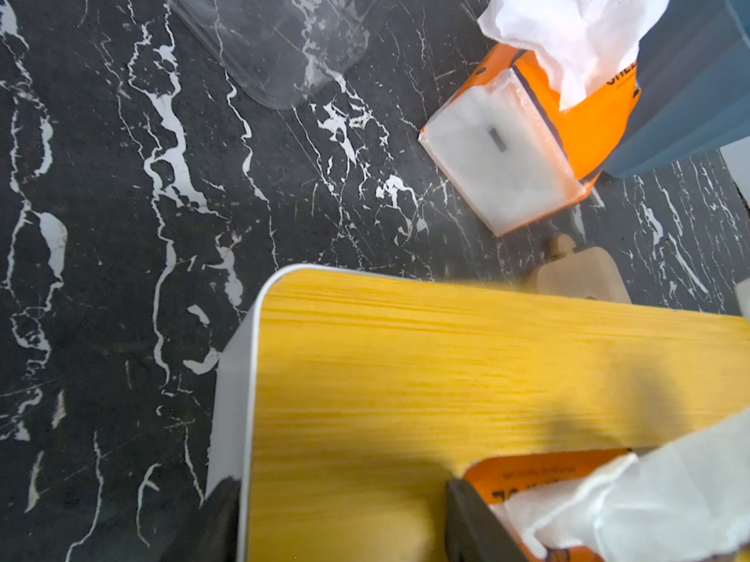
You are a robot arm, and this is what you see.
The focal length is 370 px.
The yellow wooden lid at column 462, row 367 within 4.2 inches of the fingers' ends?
yes

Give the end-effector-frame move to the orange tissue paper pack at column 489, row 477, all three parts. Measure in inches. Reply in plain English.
Along the gripper's own axes, the orange tissue paper pack at column 489, row 477 is offset from the fingertips by 1.4 inches right, 0.1 inches up and 0.1 inches forward.

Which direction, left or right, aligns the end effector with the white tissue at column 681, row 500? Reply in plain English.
To grasp the white tissue at column 681, row 500, the jaws have to slide right.

